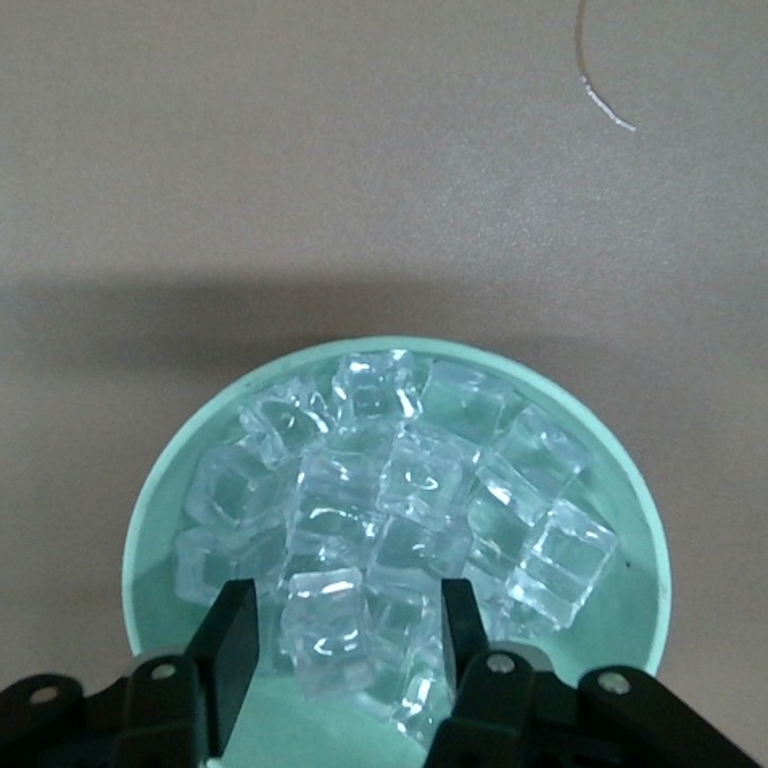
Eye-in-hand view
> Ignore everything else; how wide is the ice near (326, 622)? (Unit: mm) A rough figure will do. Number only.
22
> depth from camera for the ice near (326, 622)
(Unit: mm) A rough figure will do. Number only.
167
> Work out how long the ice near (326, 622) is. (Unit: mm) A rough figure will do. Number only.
34
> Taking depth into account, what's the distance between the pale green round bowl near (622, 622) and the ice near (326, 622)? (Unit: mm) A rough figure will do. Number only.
78
